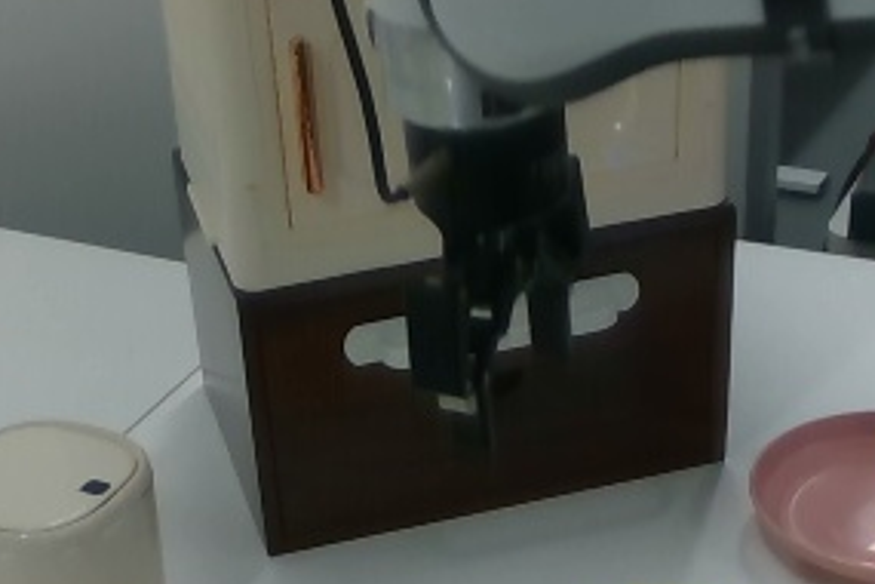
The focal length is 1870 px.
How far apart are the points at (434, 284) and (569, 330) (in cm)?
14.3
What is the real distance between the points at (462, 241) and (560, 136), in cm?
6.5
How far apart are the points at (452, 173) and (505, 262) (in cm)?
5.8
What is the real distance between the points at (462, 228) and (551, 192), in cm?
4.4
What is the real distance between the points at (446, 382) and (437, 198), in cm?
8.5
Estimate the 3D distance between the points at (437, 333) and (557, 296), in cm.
12.4
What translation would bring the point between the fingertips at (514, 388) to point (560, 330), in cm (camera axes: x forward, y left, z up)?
2.1, -2.6, 3.1
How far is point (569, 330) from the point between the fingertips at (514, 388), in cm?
4.7
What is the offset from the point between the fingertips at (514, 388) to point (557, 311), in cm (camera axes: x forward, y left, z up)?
1.5, -2.4, 4.0
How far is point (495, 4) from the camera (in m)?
0.670
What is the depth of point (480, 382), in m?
0.885
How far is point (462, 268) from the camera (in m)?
0.864
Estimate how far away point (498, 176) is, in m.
0.842
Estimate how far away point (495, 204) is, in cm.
85.0
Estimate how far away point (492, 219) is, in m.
0.855
